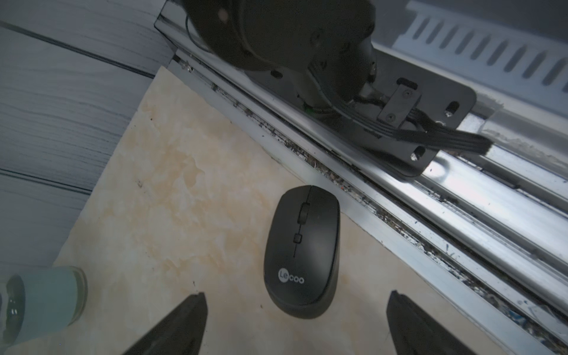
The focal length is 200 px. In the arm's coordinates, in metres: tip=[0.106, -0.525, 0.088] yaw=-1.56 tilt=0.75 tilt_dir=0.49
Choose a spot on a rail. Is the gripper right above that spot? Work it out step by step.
Rail: at (399, 196)
Where the gripper would land: (315, 277)
Error right in the picture ≈ 0.059 m
Error up in the picture ≈ 0.052 m
Picture right, in the arm's axes = (cos(yaw), sin(yaw)) = (cos(-1.56), sin(-1.56)) = (0.011, -1.000)
Picture up, in the arm's axes = (-sin(yaw), cos(yaw)) = (1.000, 0.011)
Move = error right · picture right + error up · picture up = 0.059 · (0.011, -1.000) + 0.052 · (1.000, 0.011) = (0.053, -0.058) m
Target = tip + move = (0.106, -0.525) + (0.053, -0.058) = (0.159, -0.583) m
Length of the move = √(0.053² + (-0.058)²) = 0.079 m
Lined up (within 0.02 m)? 0.079 ≥ 0.02, so no
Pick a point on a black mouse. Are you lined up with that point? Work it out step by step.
Black mouse: at (303, 251)
Where the gripper would land: (315, 277)
Error right in the picture ≈ -0.009 m
Error up in the picture ≈ 0.015 m
Picture right, in the arm's axes = (cos(yaw), sin(yaw)) = (cos(-1.56), sin(-1.56)) = (0.011, -1.000)
Picture up, in the arm's axes = (-sin(yaw), cos(yaw)) = (1.000, 0.011)
Move = error right · picture right + error up · picture up = -0.009 · (0.011, -1.000) + 0.015 · (1.000, 0.011) = (0.015, 0.009) m
Target = tip + move = (0.106, -0.525) + (0.015, 0.009) = (0.121, -0.516) m
Length of the move = √(0.015² + 0.009²) = 0.017 m
Lined up (within 0.02 m)? 0.017 < 0.02, so yes
